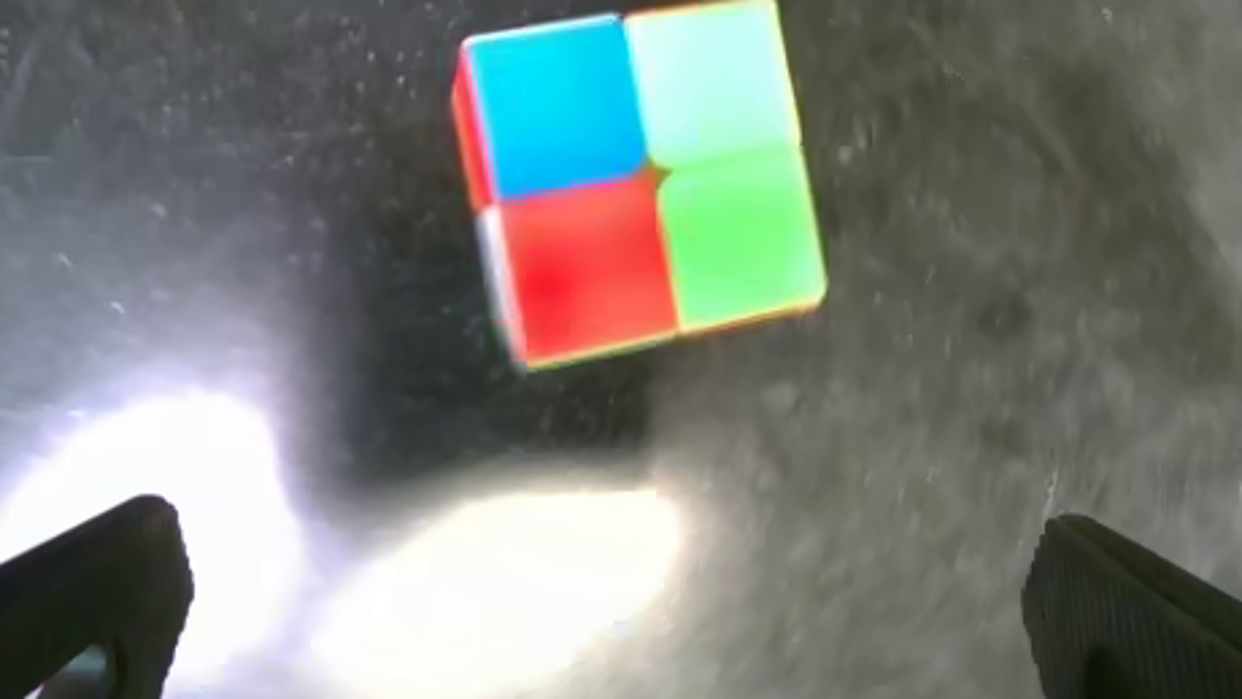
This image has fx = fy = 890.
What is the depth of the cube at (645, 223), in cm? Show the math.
Actual span ≈ 5.0 cm
Edge pixels: (606, 17), (668, 337)
Apparent span = √((668 - 606)² + (337 - 17)²) = 326 px
Distance from the camera = focal length · actual span / apparent span = 890 · 5.0 / 326 = 13.7 cm
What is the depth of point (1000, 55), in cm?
20.3
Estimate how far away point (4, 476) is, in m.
0.165
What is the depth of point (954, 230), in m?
0.200
